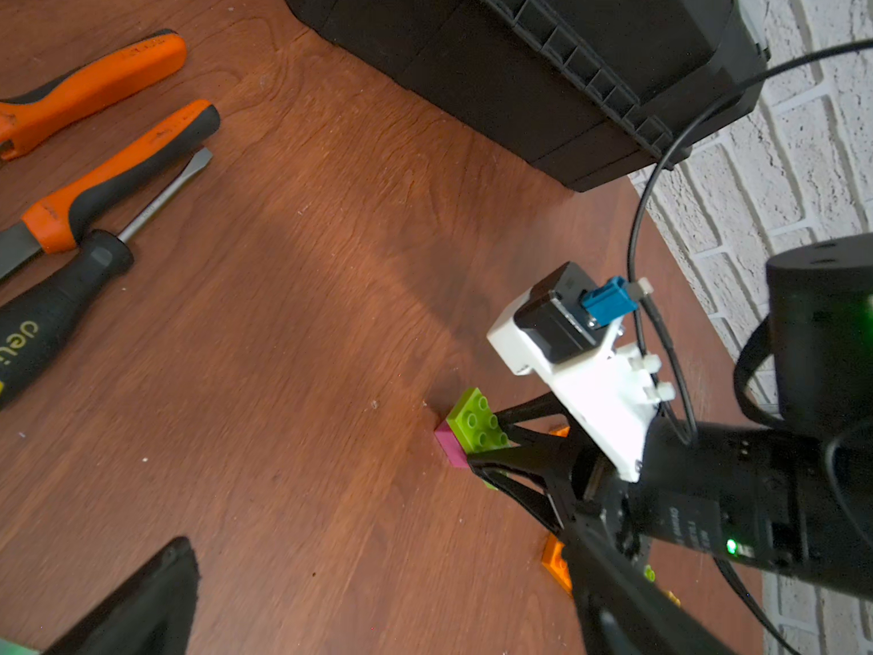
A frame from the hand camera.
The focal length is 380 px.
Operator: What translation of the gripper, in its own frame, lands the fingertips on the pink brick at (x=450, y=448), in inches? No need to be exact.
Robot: You'd move 2in right, 5in down and 6in forward.
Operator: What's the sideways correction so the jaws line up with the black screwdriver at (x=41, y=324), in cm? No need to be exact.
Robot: Should be 14cm left.
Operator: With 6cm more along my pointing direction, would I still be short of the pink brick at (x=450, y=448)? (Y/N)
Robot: Y
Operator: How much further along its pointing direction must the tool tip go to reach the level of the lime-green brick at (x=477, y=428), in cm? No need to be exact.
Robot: Approx. 16cm.
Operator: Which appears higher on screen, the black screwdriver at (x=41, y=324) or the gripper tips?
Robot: In the photo, the black screwdriver at (x=41, y=324) appears higher than the gripper tips.
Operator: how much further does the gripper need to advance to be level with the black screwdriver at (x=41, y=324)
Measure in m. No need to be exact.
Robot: Approximately 0.07m.
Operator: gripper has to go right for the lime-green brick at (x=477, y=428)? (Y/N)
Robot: Y
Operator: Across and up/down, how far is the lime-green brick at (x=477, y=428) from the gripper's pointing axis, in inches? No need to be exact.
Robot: Move the gripper 3in right and 4in down.
